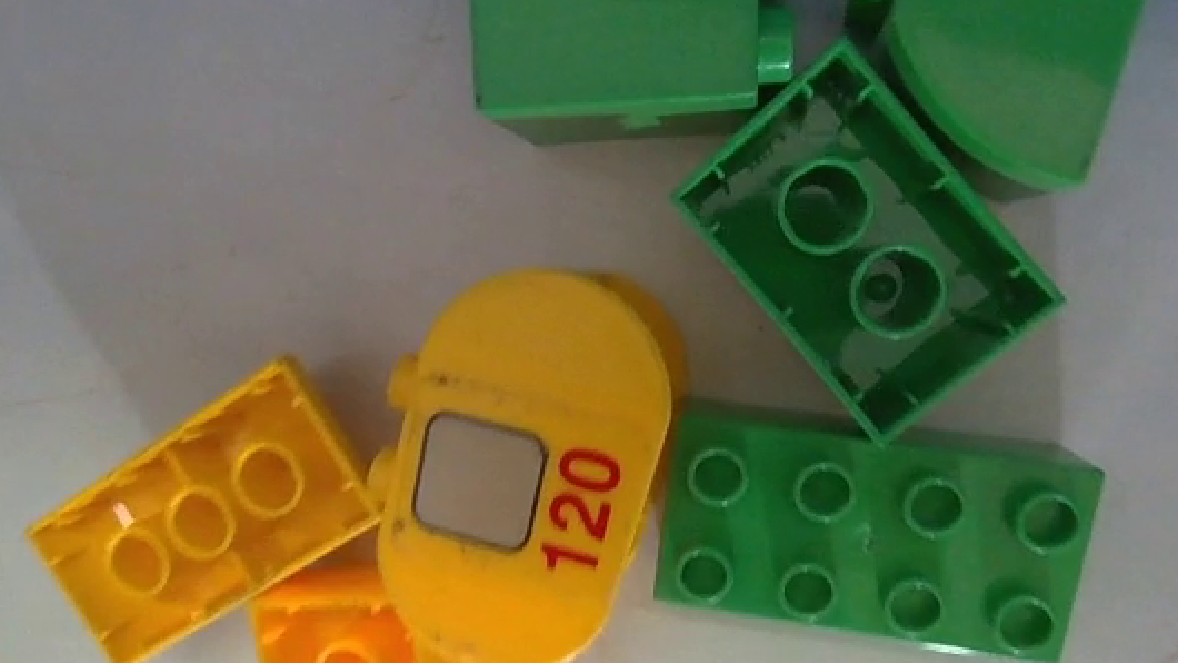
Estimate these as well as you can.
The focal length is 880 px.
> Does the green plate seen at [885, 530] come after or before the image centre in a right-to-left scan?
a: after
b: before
b
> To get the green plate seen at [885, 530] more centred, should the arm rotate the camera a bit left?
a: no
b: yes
a
